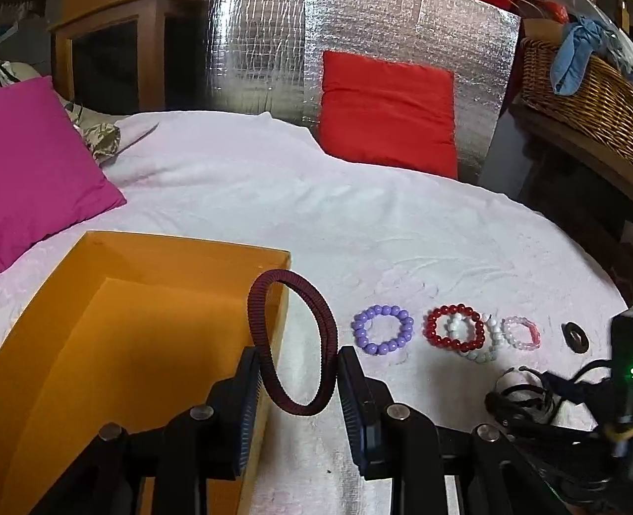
Find the depth of the point at 247,195. (Unit: centimeters) Round it. Format: JSON
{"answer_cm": 46}

How far apart, point to point, are the surface at 369,494 and the red square cushion at 388,110 (centimeters)? Round it. Format: JSON
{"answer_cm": 83}

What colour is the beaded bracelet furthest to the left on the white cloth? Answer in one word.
Purple

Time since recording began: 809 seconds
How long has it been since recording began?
It has been 809 seconds since recording began.

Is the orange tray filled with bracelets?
No, it looks empty.

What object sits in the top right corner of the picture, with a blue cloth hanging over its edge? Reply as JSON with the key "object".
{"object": "wicker basket"}

Is the crinkled silver foil panel at 361,31 or the surface at 369,494 the nearer one? Format: JSON
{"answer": "surface at 369,494"}

